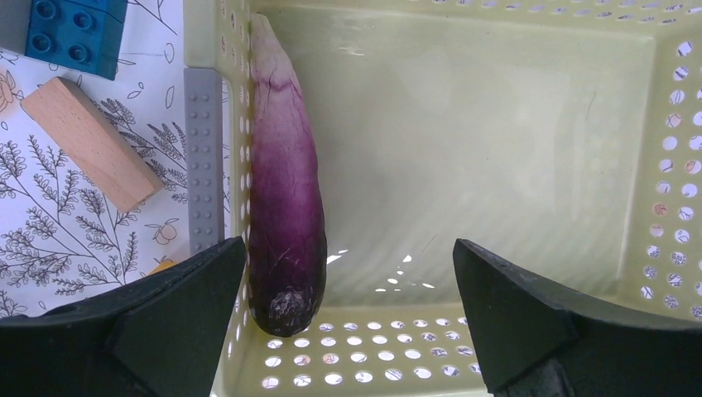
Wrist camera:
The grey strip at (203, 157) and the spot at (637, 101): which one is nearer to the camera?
The grey strip at (203, 157).
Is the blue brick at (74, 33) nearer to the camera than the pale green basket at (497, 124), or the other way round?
The blue brick.
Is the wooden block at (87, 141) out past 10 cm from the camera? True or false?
True.
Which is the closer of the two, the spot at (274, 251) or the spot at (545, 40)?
The spot at (274, 251).
